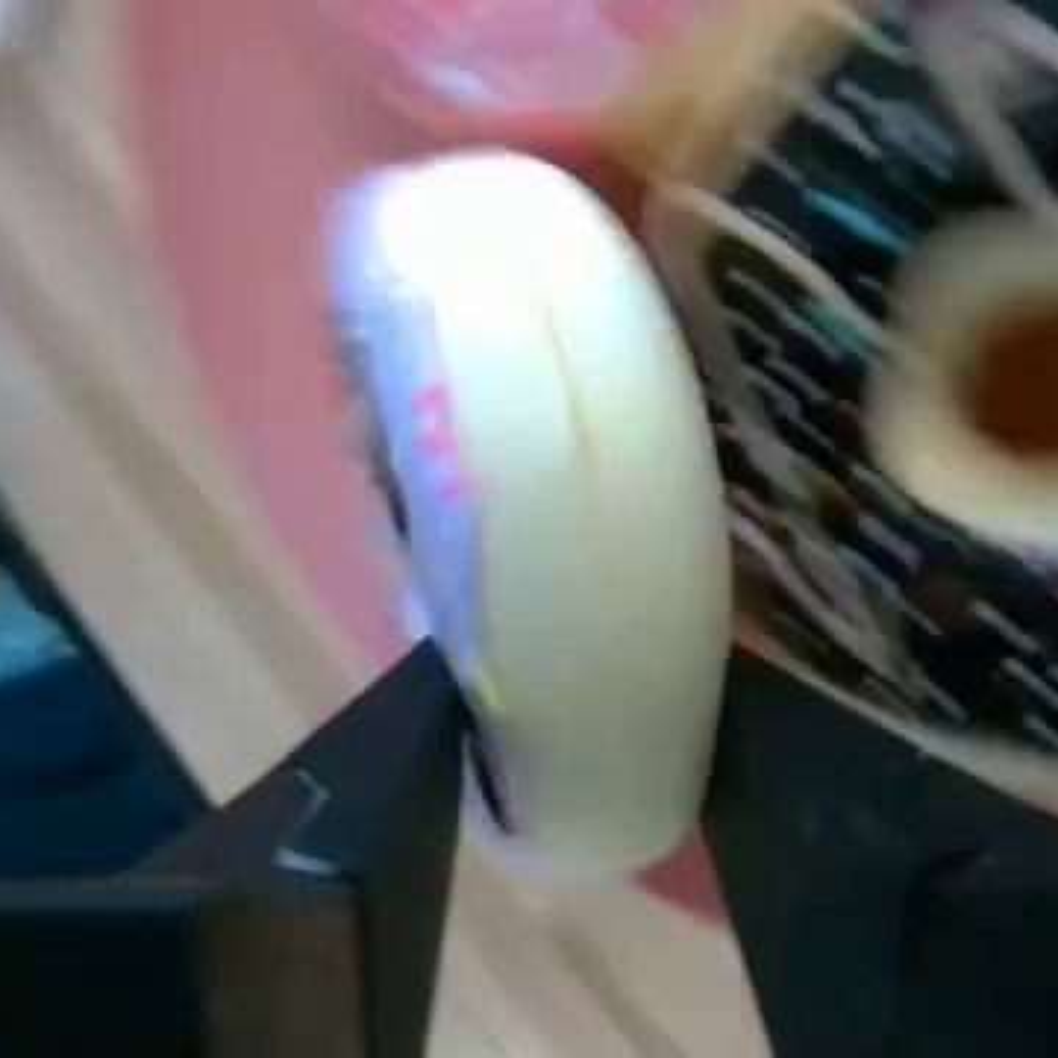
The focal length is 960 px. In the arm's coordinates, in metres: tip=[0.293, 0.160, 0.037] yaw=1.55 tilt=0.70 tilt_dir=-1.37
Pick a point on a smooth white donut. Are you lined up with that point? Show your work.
Smooth white donut: pixel (551, 633)
Where the gripper would land if lowered straight down: (587, 686)
Gap right in the image ≈ 0.007 m (as if seen from straight overhead; perspective puts the point's pixel left of the landing spot)
Gap up in the image ≈ 0.019 m
Image right, in the arm's axes = (cos(yaw), sin(yaw)) = (cos(1.55), sin(1.55)) = (0.021, 1.000)
Image up, in the arm's axes = (-sin(yaw), cos(yaw)) = (-1.000, 0.021)
Move = gap right × image right + gap up × image up = 0.007 × (0.021, 1.000) + 0.019 × (-1.000, 0.021) = (-0.019, 0.007) m
New position = tip + move = (0.293, 0.160) + (-0.019, 0.007) = (0.274, 0.167) m
Distance to move = √((-0.019)² + 0.007²) = 0.02025 m
Lined up (within 0.02 m)? 0.02025 ≥ 0.02, so no
